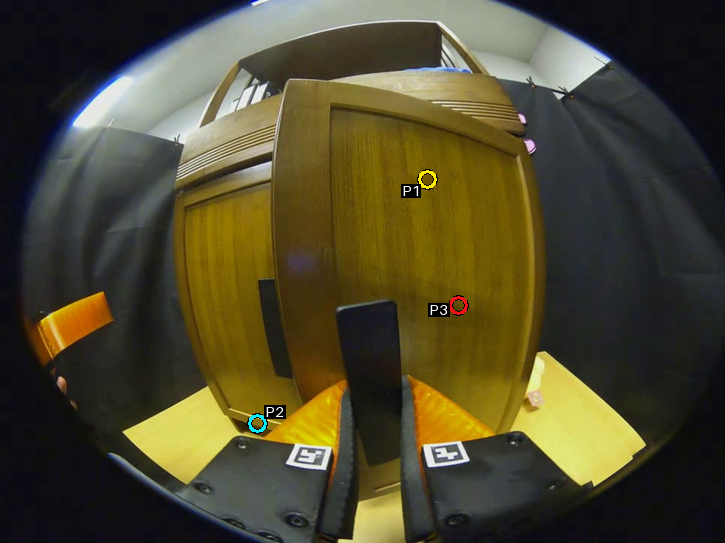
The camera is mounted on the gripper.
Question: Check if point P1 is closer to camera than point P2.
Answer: Yes

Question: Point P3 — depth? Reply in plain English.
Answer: In camera coordinates, point P3 has a depth of 18.8 centimetres.

